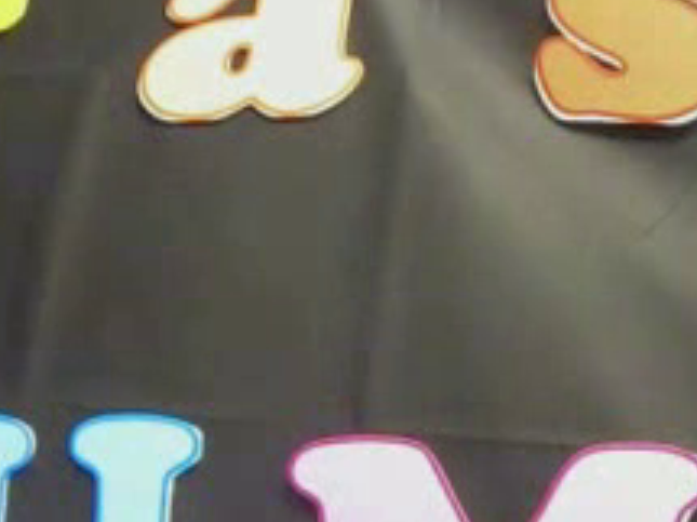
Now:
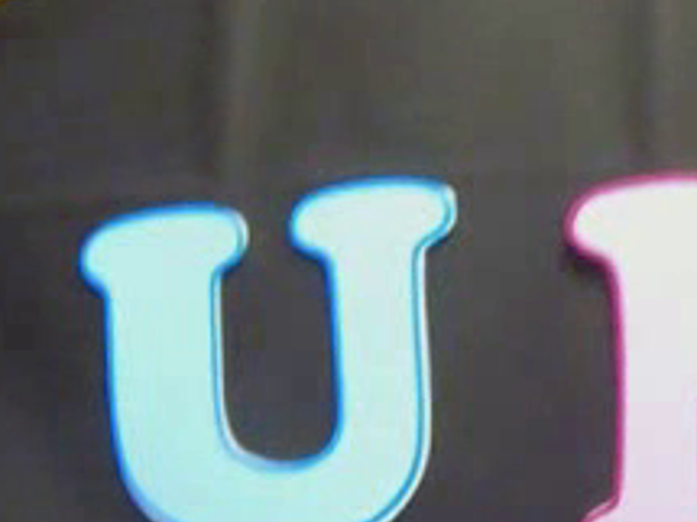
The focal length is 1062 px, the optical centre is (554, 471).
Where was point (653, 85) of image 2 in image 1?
[373, 355]
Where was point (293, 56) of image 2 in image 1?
[93, 292]
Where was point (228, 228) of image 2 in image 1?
[20, 437]
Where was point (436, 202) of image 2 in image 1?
[187, 438]
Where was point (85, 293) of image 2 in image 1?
out of view
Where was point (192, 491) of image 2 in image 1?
out of view
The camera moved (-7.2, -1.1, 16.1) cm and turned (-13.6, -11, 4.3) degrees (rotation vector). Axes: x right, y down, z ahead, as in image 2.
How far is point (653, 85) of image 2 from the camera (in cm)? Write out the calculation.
Same point in image 1: (373, 355)
Lens distortion: too large to triangulate
Depth ≈ 72.1 cm
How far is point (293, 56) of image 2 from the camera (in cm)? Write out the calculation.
Same point in image 1: (93, 292)
Lens distortion: too large to triangulate
Depth ≈ 78.8 cm
